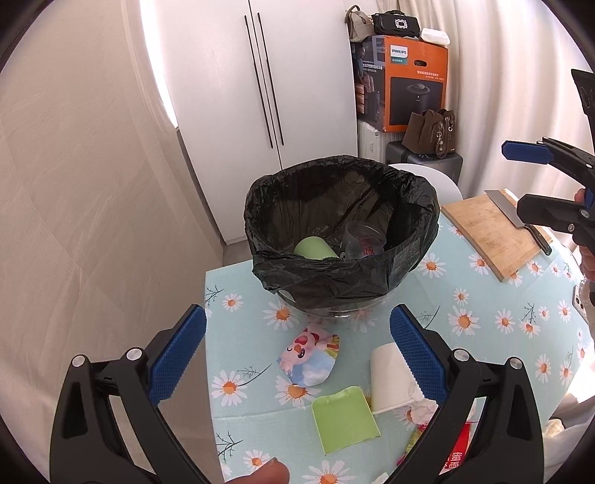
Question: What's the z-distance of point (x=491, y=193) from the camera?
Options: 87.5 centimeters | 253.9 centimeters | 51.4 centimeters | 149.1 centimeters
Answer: 51.4 centimeters

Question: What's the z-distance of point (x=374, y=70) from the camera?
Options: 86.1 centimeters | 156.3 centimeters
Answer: 86.1 centimeters

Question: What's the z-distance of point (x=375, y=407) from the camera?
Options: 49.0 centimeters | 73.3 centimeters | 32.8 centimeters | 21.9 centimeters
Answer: 21.9 centimeters

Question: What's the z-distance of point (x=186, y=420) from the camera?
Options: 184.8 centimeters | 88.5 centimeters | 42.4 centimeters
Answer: 42.4 centimeters

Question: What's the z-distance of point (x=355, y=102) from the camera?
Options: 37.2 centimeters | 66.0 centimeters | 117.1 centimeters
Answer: 117.1 centimeters

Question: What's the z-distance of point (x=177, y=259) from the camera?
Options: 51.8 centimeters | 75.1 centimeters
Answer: 75.1 centimeters

